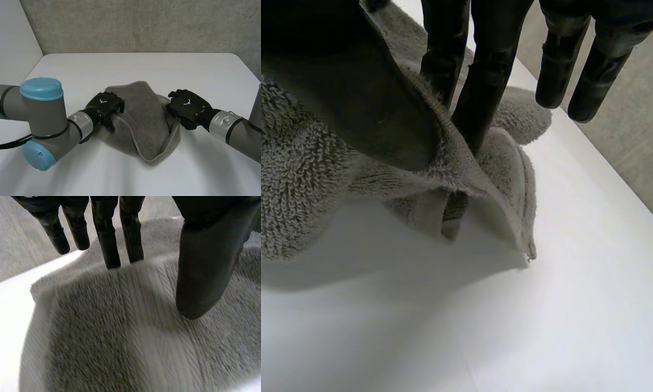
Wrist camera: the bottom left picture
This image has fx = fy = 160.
For my depth test, please say which of pixel (15, 209) and pixel (44, 259) is the farther object.

pixel (44, 259)

Need depth of pixel (25, 215) from the camera. A rough figure will do.

53 centimetres

I want to know how far pixel (49, 260) is from the camera. A rough figure will do.

61 centimetres

Say which is nearer to the lens: pixel (15, 245) or pixel (68, 238).

pixel (15, 245)

How far back from the lens is pixel (59, 263)? A rough figure will do.

56 centimetres

how far between pixel (15, 245) and pixel (15, 209)
A rough figure will do.

11 centimetres

How far would I have to move to get from pixel (59, 263) to pixel (25, 215) in a straight line? A rough figure will do.

19 centimetres

